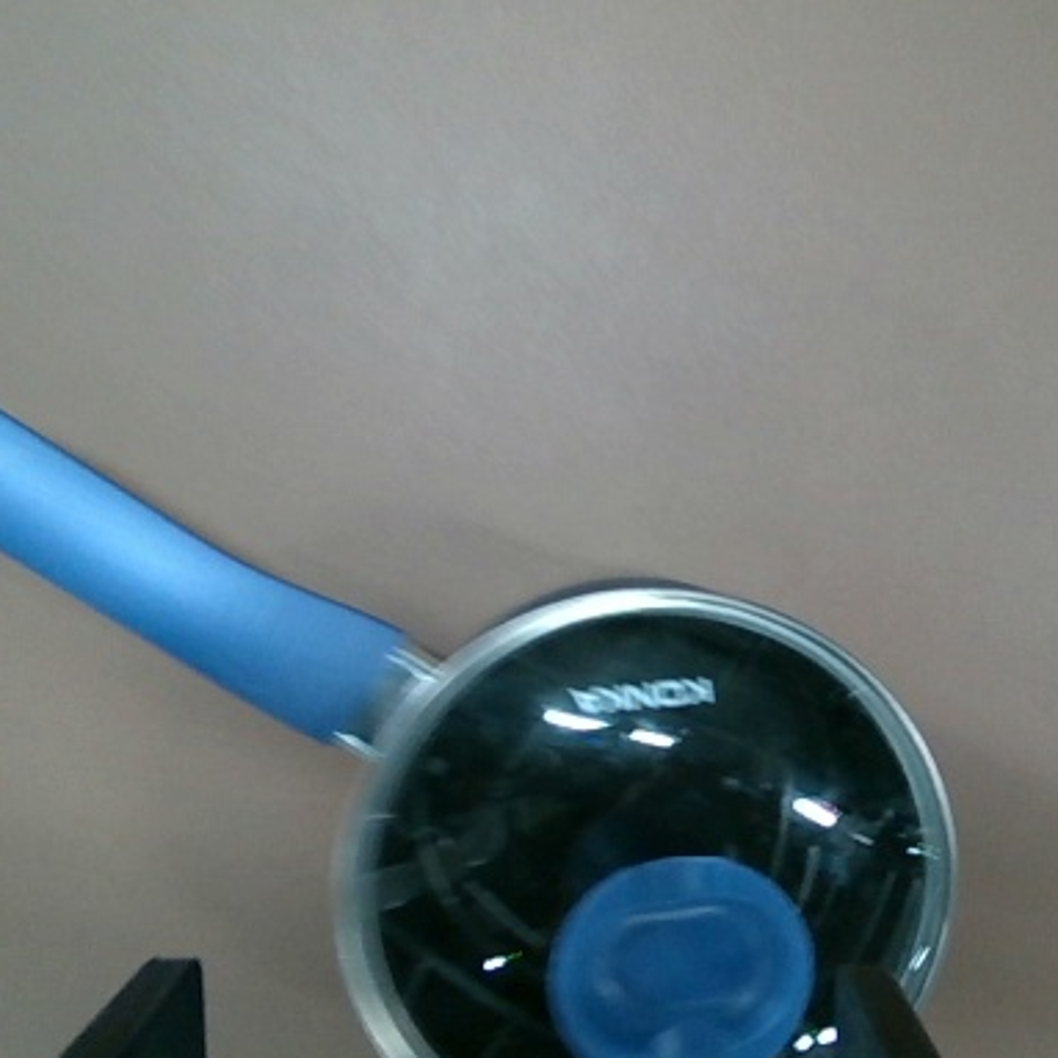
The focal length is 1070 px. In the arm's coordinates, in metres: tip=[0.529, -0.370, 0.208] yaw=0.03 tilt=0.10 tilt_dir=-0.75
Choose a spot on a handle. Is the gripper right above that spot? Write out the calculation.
Handle: pixel (296, 653)
Spot straight below the gripper: (519, 723)
Offset right in the picture ≈ -0.063 m
Offset up in the picture ≈ 0.019 m
Picture right, in the arm's axes = (cos(yaw), sin(yaw)) = (cos(0.03), sin(0.03)) = (1.000, 0.030)
Picture up, in the arm's axes = (-sin(yaw), cos(yaw)) = (-0.030, 1.000)
Move = offset right × picture right + offset up × picture up = -0.063 × (1.000, 0.030) + 0.019 × (-0.030, 1.000) = (-0.064, 0.017) m
New position = tip + move = (0.529, -0.370) + (-0.064, 0.017) = (0.465, -0.353) m
Length of the move = √((-0.064)² + 0.017²) = 0.066 m
Lined up (within 0.02 m)? 0.066 ≥ 0.02, so no
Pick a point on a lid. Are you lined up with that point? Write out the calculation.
Lid: pixel (653, 810)
Spot straight below the gripper: (519, 723)
Offset right in the picture ≈ 0.038 m
Offset up in the picture ≈ -0.027 m
Picture right, in the arm's axes = (cos(yaw), sin(yaw)) = (cos(0.03), sin(0.03)) = (1.000, 0.030)
Picture up, in the arm's axes = (-sin(yaw), cos(yaw)) = (-0.030, 1.000)
Move = offset right × picture right + offset up × picture up = 0.038 × (1.000, 0.030) + (-0.027) × (-0.030, 1.000) = (0.039, -0.026) m
New position = tip + move = (0.529, -0.370) + (0.039, -0.026) = (0.568, -0.396) m
Length of the move = √(0.039² + (-0.026)²) = 0.047 m
Lined up (within 0.02 m)? 0.047 ≥ 0.02, so no
